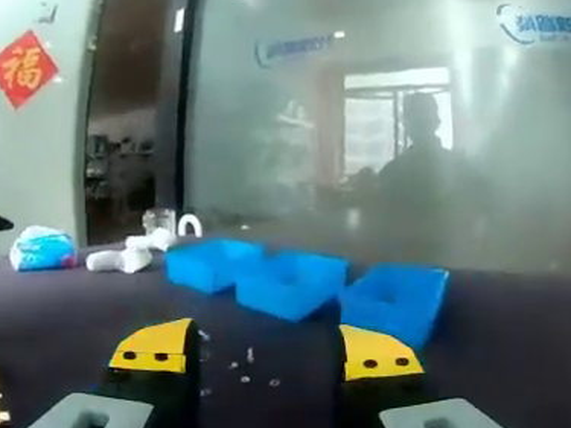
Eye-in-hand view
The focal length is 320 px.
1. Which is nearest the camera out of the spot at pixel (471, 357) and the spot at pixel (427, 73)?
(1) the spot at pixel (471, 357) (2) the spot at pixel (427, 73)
1
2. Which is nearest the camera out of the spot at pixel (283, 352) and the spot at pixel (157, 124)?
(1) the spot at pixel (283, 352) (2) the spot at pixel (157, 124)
1
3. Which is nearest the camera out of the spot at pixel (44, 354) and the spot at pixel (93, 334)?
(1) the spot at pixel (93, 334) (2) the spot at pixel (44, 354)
2
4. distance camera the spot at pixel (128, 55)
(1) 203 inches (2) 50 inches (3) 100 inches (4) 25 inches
2
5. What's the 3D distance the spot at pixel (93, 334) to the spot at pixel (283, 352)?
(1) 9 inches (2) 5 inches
1
